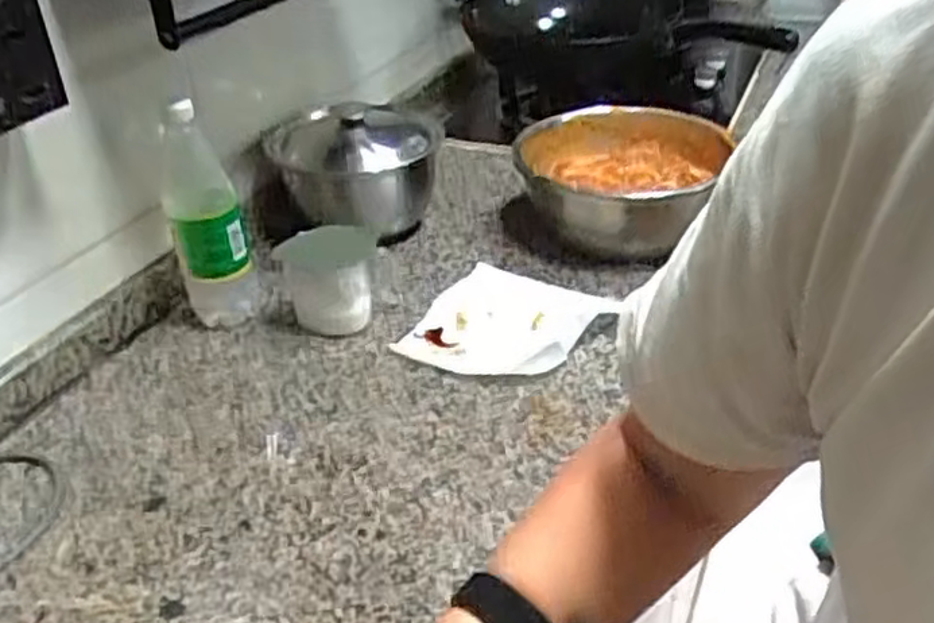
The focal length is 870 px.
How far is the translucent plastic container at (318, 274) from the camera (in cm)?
93.2
